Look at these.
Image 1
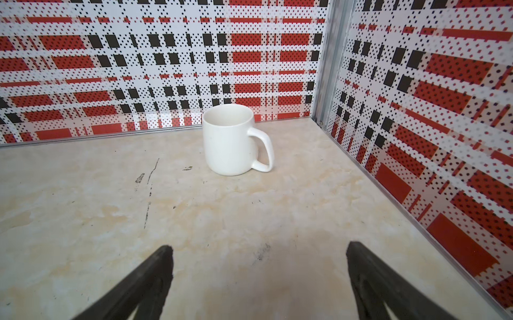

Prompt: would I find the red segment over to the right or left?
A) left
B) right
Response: B) right

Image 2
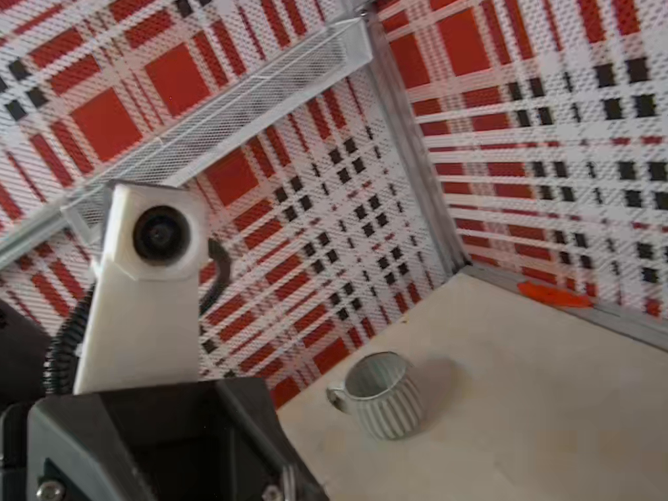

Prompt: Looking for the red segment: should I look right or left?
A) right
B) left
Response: B) left

